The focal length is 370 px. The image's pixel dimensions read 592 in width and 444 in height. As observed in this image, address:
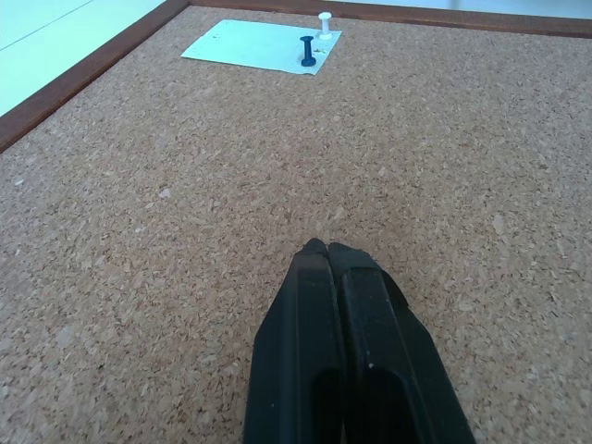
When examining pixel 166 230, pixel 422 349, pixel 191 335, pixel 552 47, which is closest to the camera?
pixel 422 349

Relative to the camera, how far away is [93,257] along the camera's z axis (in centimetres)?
11.4

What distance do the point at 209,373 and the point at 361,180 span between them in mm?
79

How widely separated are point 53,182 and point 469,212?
0.494 feet

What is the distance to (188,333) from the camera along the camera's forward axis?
3.81 inches

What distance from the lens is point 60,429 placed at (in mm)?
83

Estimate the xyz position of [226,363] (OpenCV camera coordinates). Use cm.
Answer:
(-1.8, 3.5, 9.1)

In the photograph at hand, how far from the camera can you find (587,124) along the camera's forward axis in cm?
14.4

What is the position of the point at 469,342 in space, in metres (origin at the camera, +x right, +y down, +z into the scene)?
(0.044, 0.030, 0.092)

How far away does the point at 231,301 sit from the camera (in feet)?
0.334

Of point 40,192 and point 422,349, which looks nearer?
point 422,349

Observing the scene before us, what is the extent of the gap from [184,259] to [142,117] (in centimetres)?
8.3

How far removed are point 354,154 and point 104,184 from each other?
0.309ft

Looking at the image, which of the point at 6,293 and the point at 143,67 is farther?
the point at 143,67

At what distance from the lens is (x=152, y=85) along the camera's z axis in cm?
17.8

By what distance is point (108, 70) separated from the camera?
19.1cm

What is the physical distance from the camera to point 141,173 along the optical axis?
137 millimetres

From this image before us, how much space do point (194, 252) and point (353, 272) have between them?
2.14 inches

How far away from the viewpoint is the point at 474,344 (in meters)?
0.091

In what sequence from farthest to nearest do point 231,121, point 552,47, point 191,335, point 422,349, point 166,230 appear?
point 552,47
point 231,121
point 166,230
point 191,335
point 422,349

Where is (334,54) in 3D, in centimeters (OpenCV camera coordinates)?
(2.0, -9.0, 18.9)

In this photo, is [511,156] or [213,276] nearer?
[213,276]

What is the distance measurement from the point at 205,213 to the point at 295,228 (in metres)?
0.031
